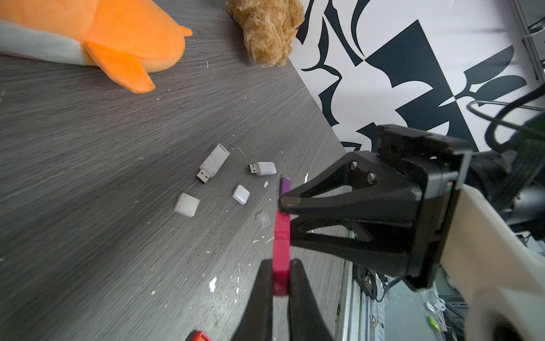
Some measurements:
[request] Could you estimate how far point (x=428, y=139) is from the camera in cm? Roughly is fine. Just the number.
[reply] 11
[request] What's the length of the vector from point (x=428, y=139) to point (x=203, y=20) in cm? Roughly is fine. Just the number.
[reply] 37
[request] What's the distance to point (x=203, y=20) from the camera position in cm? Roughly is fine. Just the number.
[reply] 32
